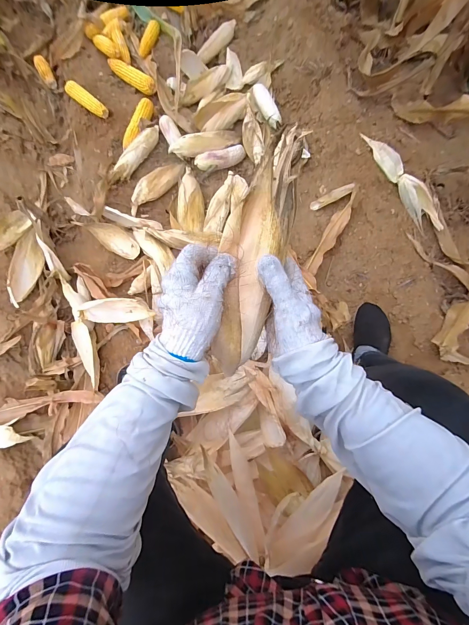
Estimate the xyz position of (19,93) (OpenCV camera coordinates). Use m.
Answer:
(-0.805, -0.820, 1.113)

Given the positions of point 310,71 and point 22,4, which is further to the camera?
point 22,4

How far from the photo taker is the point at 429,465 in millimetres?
289

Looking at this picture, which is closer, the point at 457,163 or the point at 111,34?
the point at 457,163

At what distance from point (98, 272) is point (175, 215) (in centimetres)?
30.3

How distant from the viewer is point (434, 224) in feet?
2.909

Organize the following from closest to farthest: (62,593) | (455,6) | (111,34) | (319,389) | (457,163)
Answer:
(62,593) → (319,389) → (455,6) → (457,163) → (111,34)

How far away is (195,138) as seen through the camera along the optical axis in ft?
3.142

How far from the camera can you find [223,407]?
76.9cm

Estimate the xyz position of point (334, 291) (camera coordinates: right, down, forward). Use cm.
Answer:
(29.9, -6.3, 89.1)

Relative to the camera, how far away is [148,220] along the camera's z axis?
0.946 m

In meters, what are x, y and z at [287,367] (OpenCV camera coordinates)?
(0.063, 0.065, 0.351)

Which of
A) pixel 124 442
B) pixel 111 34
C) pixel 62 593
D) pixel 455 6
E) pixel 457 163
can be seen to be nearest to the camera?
pixel 62 593

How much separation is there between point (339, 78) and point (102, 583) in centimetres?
139.0

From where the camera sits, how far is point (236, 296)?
0.371 m

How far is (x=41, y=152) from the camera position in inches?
42.45

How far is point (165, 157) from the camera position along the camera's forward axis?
3.497ft

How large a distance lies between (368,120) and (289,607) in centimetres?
125.5

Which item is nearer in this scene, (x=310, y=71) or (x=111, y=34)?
(x=310, y=71)

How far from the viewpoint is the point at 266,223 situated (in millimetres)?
343

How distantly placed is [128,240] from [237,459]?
0.704 meters

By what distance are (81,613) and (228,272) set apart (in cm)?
31.3

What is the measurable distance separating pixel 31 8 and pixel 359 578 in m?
2.092
